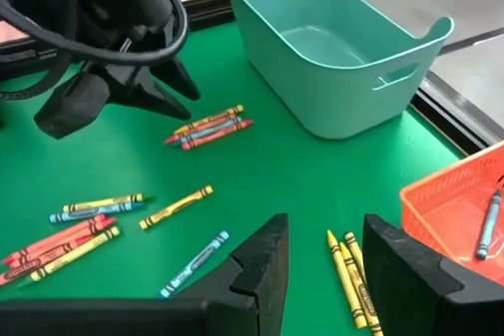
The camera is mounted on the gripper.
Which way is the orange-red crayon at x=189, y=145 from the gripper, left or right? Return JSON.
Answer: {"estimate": "left"}
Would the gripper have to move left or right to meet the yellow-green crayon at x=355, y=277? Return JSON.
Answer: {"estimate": "right"}
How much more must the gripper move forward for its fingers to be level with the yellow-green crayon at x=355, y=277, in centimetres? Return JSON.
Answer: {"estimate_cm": 14.7}
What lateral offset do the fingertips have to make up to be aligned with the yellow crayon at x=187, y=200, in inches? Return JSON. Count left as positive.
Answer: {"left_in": 5.1}
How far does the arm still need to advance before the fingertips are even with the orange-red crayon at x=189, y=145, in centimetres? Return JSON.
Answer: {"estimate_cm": 28.0}
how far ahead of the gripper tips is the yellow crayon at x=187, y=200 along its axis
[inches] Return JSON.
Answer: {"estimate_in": 8.4}
